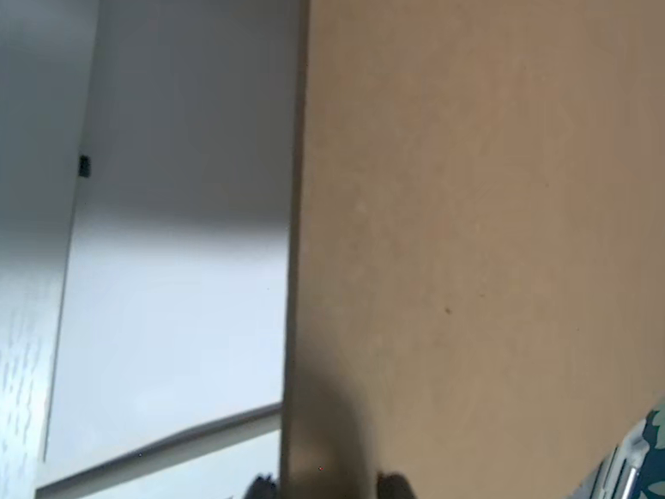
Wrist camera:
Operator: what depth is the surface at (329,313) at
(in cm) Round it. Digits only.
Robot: 8
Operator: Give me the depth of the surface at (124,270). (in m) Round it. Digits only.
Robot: 0.16
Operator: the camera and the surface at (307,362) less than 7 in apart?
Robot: yes
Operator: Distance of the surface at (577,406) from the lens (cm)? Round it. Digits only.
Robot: 18
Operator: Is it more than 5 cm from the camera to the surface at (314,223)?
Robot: yes
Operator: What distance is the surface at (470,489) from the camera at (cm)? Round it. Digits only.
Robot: 13
